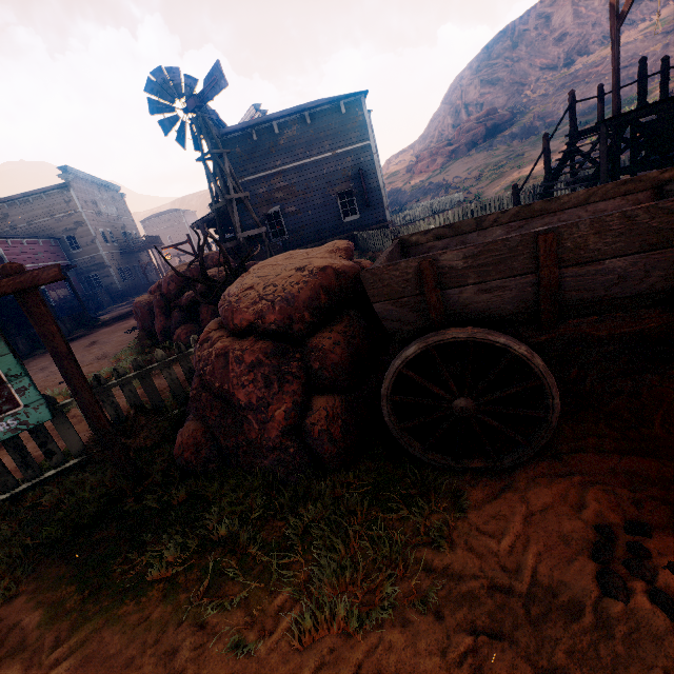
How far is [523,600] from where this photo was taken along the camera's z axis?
170cm

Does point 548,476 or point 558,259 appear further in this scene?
point 548,476

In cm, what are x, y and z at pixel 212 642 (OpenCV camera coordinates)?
(-68, 167, 184)

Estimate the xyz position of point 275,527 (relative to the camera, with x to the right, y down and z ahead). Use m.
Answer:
(-0.47, 1.45, 2.57)

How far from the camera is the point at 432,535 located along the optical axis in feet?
6.75

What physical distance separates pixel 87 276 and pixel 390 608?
40557 mm

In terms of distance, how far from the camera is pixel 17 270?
2869 millimetres

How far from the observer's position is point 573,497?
213cm

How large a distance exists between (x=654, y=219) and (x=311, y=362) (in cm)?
242

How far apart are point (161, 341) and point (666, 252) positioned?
973 centimetres

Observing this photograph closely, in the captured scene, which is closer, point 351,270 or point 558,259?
point 558,259

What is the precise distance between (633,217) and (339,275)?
82.7 inches

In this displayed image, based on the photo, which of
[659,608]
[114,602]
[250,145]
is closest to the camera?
[659,608]

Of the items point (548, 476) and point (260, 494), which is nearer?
point (548, 476)

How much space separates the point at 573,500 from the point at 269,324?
255cm

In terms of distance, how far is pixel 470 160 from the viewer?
44250 mm

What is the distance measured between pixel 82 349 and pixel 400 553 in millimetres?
15119

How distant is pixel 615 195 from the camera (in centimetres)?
298

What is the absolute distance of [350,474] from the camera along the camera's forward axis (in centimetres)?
278

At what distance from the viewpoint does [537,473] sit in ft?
7.79

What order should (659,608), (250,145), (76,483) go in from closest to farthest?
(659,608), (76,483), (250,145)

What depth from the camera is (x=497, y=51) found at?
2277 inches

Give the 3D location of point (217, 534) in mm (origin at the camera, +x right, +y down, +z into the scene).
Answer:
(-916, 1513, 2582)
